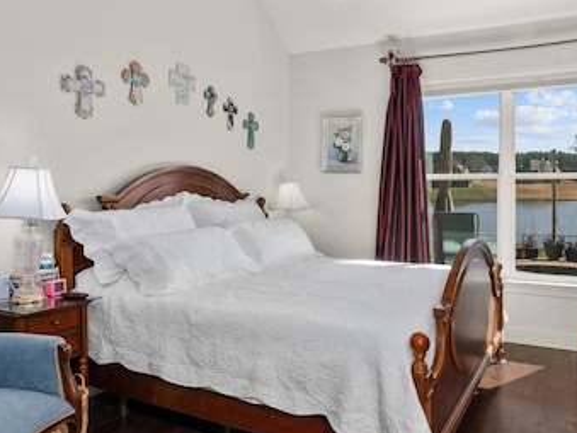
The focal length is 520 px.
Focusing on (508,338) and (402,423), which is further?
(508,338)

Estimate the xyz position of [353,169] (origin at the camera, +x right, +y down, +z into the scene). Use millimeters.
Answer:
(614, -438, 4728)

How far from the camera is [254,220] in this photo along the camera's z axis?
3.96m

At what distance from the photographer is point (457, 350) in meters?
2.32

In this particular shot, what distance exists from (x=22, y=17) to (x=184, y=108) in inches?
48.4

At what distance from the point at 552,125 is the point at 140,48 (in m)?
3.19

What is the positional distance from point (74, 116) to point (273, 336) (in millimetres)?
1835

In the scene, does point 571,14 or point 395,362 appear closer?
point 395,362

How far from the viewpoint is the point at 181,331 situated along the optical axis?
8.27 ft

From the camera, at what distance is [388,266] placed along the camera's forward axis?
337 cm

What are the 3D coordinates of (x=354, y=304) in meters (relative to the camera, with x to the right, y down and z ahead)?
(0.31, 0.40, 2.37)

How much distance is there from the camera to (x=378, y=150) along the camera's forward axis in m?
4.60

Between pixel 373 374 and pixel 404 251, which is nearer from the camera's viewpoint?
pixel 373 374

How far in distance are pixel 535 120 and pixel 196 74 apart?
274 centimetres

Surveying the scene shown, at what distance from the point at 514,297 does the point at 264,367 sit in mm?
2656

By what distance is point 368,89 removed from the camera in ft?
15.2

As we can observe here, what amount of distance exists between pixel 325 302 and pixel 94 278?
1341 millimetres

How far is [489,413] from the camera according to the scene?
2.80 m

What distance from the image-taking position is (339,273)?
10.5 ft

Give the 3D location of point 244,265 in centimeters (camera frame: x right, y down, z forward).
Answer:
(-26, 30, 329)

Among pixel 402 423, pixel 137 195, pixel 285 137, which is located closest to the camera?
pixel 402 423

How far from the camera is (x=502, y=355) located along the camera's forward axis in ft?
12.1

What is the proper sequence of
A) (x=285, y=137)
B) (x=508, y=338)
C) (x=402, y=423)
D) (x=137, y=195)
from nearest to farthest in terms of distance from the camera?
(x=402, y=423) → (x=137, y=195) → (x=508, y=338) → (x=285, y=137)
